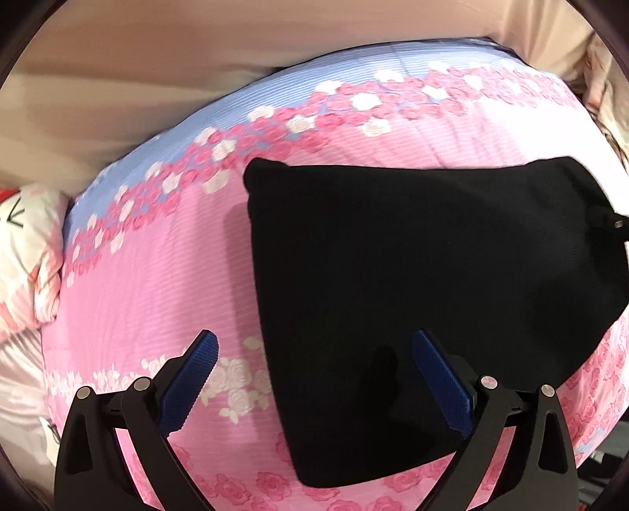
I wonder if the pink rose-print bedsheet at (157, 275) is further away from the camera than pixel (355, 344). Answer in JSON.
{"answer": true}
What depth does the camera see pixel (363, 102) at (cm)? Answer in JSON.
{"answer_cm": 26.4}
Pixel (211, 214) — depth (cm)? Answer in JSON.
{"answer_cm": 25.4}
